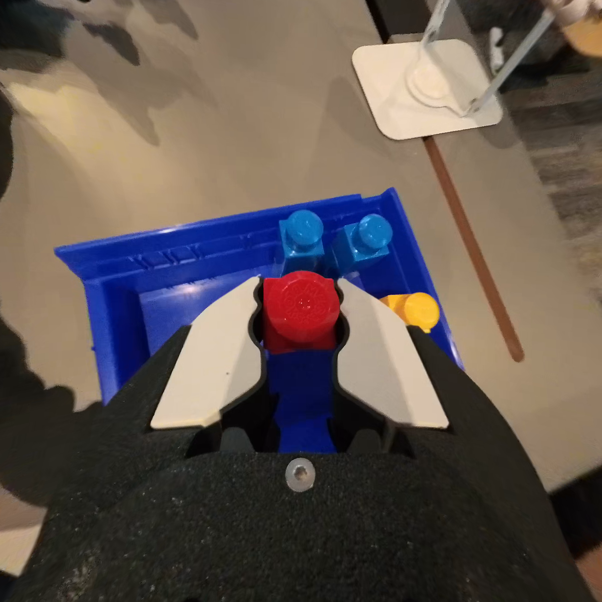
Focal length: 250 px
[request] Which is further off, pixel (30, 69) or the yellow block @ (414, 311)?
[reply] Pixel (30, 69).
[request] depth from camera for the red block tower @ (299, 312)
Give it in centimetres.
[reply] 9.1 centimetres.
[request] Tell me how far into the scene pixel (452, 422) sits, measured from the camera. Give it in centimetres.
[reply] 6.1 centimetres.
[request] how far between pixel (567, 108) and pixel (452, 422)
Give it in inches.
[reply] 90.2 inches.
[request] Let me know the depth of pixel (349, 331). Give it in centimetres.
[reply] 9.1 centimetres.
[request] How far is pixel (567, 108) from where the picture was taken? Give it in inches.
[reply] 56.1 inches.
